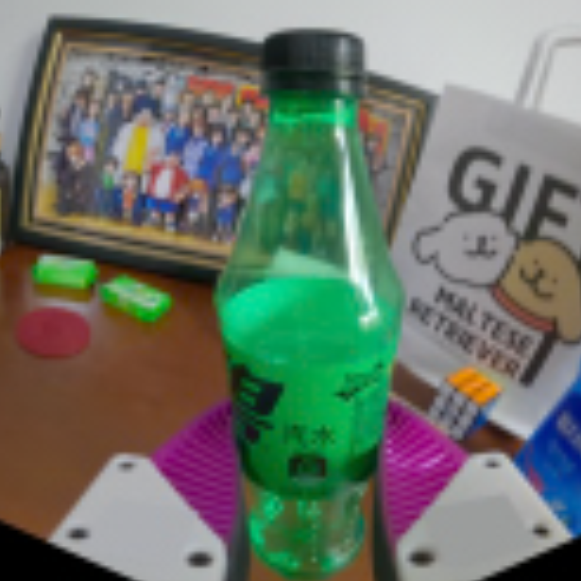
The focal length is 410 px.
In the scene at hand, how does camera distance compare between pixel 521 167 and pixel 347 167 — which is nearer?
pixel 347 167

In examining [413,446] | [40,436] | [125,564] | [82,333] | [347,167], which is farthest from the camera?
[82,333]

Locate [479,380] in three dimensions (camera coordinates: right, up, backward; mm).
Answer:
(206, -104, -417)

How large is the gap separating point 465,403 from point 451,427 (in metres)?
0.033

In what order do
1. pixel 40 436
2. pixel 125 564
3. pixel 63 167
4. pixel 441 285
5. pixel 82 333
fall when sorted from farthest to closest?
pixel 63 167, pixel 441 285, pixel 82 333, pixel 40 436, pixel 125 564

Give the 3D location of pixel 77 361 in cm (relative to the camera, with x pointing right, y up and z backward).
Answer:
(-21.8, -7.8, -38.2)

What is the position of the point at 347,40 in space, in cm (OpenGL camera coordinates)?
(1.3, 5.7, -8.1)

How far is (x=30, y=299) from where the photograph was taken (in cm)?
44.1

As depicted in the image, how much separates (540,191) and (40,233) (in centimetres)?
66.7

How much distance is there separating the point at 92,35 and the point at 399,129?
488 mm

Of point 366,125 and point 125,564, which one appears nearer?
point 125,564

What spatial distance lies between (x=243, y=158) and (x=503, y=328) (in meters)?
0.408

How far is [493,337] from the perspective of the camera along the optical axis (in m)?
0.430

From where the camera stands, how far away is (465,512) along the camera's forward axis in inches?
3.12

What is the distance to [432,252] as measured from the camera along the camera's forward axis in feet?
1.579

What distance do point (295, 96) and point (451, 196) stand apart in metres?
0.418

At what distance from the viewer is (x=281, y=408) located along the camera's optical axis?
100mm

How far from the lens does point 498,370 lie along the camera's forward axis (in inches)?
16.80

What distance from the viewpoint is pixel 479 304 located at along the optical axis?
440 millimetres

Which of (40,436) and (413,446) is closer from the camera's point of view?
(413,446)

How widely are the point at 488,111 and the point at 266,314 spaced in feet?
1.432

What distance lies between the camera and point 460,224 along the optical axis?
450 millimetres

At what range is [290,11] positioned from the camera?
0.532 meters
